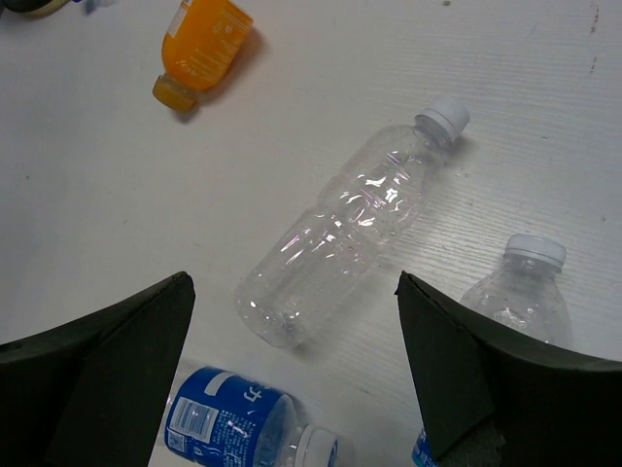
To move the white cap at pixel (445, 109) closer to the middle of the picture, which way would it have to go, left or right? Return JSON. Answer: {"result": "left"}
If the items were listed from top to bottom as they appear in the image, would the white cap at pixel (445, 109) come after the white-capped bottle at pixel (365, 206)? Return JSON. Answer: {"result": "no"}
